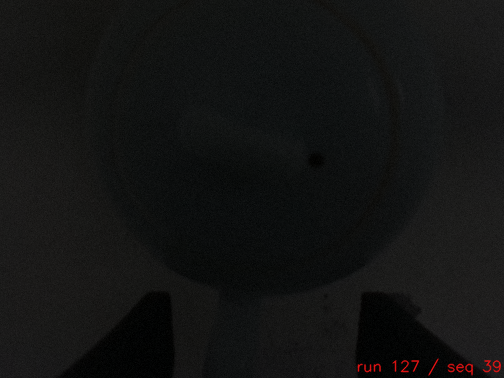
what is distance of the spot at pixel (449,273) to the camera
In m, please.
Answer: 0.159
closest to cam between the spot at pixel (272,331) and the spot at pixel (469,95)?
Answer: spot at pixel (469,95)
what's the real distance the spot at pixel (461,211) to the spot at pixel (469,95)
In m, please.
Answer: 0.037
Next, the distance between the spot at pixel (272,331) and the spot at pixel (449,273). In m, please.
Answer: 0.063
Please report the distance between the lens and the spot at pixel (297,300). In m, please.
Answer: 0.167
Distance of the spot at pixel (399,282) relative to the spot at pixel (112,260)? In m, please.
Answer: 0.100
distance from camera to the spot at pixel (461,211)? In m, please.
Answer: 0.155
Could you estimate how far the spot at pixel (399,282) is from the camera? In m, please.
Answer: 0.162
